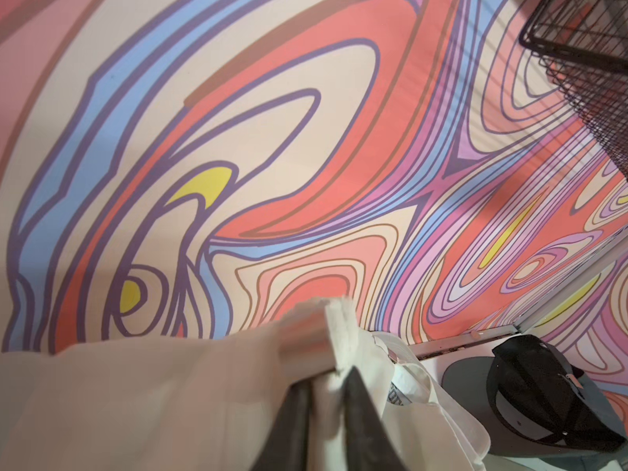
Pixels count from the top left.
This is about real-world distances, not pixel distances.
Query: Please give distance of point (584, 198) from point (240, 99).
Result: About 0.581 m
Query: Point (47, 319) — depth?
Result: About 0.190 m
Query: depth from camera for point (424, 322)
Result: About 0.481 m
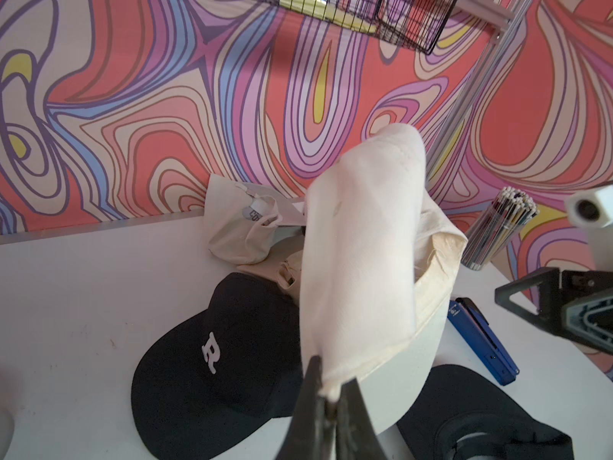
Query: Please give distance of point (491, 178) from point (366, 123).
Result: About 0.396 m
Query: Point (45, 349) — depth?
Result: About 0.346 m
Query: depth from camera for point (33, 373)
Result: About 0.329 m
